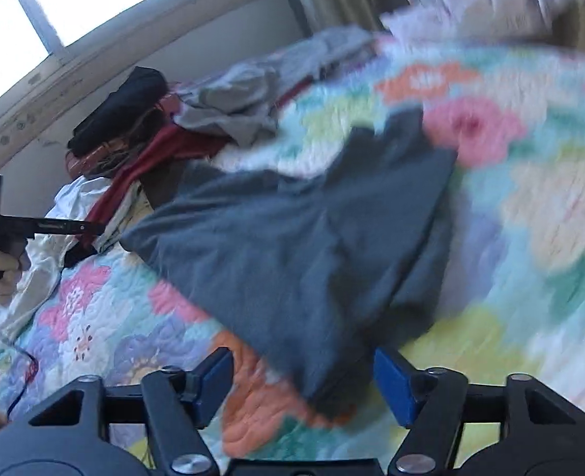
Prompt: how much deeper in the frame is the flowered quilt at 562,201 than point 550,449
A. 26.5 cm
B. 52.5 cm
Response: A

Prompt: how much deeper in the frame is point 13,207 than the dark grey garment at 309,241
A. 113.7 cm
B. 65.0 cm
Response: B

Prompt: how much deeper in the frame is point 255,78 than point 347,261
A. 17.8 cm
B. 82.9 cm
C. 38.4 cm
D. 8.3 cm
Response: C

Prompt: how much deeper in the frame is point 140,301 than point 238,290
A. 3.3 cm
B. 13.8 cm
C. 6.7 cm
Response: C

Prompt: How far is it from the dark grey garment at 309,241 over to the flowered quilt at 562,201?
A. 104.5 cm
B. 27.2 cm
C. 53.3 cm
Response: B

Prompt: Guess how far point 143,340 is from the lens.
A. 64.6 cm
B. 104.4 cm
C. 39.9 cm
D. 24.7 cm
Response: C

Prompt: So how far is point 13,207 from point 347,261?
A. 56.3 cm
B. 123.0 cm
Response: B

